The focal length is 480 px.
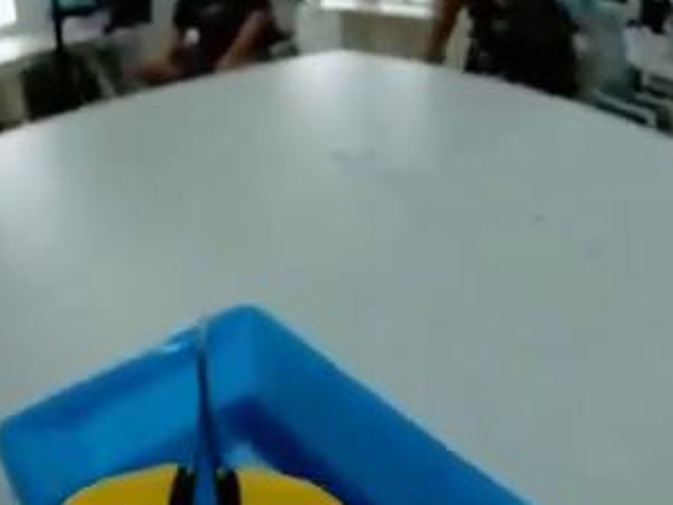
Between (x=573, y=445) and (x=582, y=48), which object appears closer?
(x=573, y=445)

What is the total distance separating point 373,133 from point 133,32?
6.314 feet

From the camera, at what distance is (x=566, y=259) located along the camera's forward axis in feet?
1.176

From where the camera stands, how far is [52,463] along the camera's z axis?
14.4cm

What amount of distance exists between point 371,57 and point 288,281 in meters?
0.908

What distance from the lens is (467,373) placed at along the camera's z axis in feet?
0.835

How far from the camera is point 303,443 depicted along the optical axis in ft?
0.648

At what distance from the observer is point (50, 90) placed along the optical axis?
1972mm

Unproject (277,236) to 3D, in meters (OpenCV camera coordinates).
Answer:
(-0.046, -0.012, 0.363)

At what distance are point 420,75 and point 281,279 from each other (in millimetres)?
737

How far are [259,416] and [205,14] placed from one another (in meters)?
1.934

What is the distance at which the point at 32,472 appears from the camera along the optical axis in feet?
0.406

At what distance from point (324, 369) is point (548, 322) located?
7.36 inches

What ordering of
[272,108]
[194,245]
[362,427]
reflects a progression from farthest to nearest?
[272,108] → [194,245] → [362,427]

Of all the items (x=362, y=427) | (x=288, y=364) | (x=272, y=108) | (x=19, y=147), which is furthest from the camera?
(x=272, y=108)

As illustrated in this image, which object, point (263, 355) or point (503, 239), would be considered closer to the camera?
point (263, 355)

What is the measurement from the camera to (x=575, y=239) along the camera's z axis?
0.387m

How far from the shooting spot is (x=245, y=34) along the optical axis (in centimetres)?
177.3

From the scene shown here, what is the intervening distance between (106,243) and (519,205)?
1.215ft

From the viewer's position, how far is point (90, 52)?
185.8 centimetres

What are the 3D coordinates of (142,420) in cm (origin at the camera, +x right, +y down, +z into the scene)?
(-7.9, 7.3, 18.1)

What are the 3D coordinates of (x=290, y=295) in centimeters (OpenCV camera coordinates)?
(-2.9, 2.7, 30.2)

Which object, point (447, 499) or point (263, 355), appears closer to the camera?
point (447, 499)
